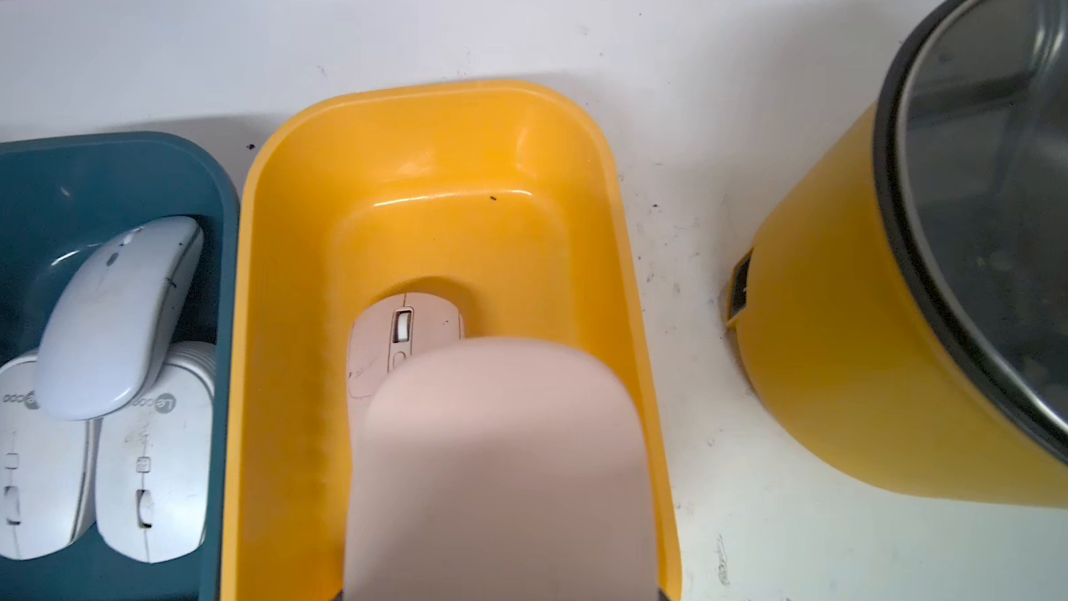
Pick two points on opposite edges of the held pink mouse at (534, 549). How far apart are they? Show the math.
Real size ≈ 5.4 cm
Edge pixels: (344, 549), (655, 549)
Size in pixels = 655 − 344 = 311 px
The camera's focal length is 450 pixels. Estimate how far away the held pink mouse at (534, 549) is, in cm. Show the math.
Depth = focal length × real size ÷ size in pixels = 450 × 5.4 ÷ 311 = 7.8 cm
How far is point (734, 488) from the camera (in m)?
0.229
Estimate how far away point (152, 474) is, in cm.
20.5
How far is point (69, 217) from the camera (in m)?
0.240
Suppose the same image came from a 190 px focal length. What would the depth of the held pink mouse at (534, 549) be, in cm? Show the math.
Depth = focal length × real size ÷ size in pixels = 190 × 5.4 ÷ 311 = 3.3 cm
